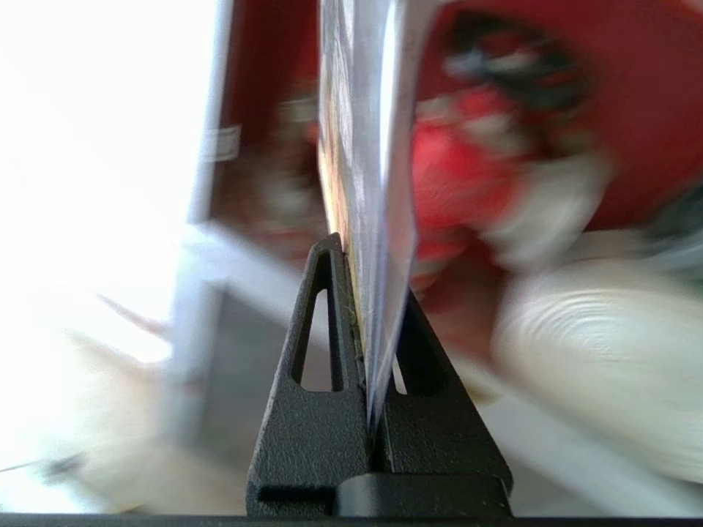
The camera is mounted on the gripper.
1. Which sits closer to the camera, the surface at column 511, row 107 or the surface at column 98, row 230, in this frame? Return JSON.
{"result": "surface at column 511, row 107"}
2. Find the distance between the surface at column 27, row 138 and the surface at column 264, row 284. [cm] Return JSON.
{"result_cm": 73.9}
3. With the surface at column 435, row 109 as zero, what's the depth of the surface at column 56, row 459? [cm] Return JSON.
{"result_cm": 71.9}
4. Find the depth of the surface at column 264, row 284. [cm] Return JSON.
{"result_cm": 53.8}
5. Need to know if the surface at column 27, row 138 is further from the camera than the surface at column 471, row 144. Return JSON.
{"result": true}
